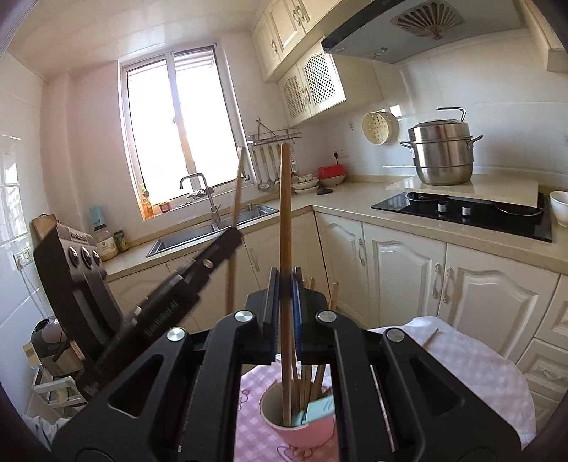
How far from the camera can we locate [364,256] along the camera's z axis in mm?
958

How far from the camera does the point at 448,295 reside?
548 mm

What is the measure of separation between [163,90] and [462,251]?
210.0cm

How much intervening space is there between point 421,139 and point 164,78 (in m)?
1.89

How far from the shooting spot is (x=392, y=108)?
1107 mm

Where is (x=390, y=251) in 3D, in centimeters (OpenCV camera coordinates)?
(40.7, 12.7, 78.2)

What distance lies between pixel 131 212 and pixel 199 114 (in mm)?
932

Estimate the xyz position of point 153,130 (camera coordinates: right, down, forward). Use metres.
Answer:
(-1.043, -0.699, 1.397)

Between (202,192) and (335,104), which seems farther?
(202,192)

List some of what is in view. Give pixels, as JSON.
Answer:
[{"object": "pink cup", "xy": [301, 431]}]

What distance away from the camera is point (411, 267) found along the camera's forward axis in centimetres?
69.5

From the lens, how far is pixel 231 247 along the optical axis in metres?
0.16

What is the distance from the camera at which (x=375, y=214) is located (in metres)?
0.82

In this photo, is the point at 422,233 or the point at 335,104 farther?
the point at 335,104

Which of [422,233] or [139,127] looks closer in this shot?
[422,233]

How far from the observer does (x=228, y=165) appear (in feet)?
5.58

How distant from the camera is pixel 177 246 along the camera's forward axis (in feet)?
3.47

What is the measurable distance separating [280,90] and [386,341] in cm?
192.4
